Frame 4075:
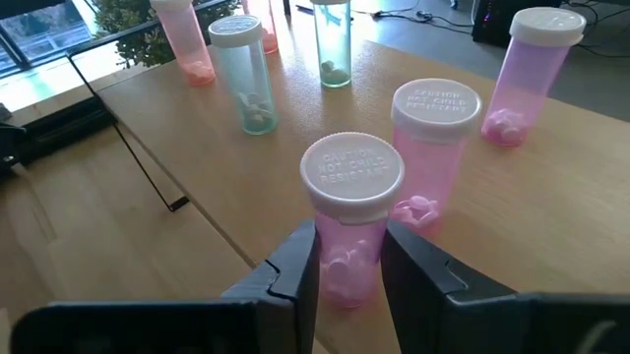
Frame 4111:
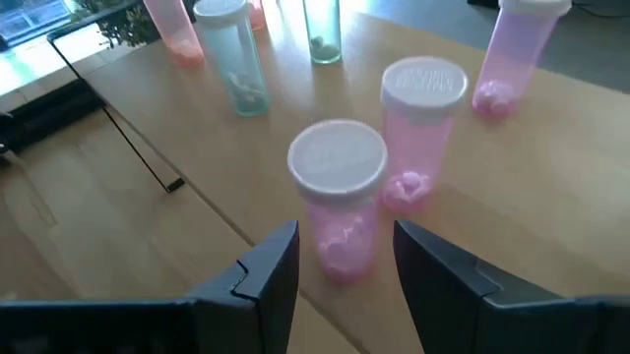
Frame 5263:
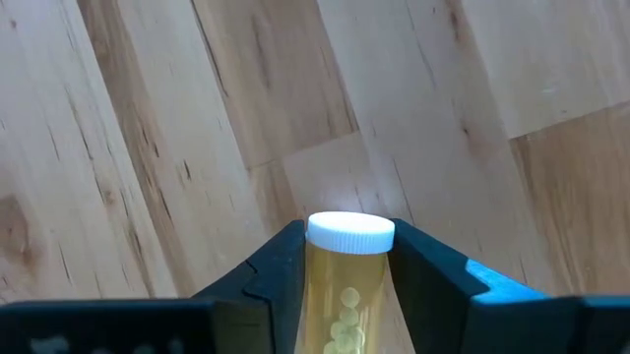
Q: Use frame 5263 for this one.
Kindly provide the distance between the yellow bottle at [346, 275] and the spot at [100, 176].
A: Straight line: 10.3 centimeters.
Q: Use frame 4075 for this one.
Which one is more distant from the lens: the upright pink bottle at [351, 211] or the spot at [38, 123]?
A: It would be the spot at [38, 123].
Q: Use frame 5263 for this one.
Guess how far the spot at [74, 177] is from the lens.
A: That's 12.6 centimeters.
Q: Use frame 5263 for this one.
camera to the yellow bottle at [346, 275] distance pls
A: 9.5 centimeters.
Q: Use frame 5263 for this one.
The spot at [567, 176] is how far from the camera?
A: It's 9.8 centimeters away.
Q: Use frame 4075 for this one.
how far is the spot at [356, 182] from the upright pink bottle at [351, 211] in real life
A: Best guess: 0.7 centimeters.
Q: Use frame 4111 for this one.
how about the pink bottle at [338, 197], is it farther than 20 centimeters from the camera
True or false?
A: False.
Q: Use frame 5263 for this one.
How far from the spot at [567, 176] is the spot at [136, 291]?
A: My estimate is 15.9 centimeters.
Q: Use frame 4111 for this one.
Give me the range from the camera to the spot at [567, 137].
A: Around 16.0 centimeters.
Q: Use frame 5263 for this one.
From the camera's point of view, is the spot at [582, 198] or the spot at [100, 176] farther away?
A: Farther: the spot at [100, 176]
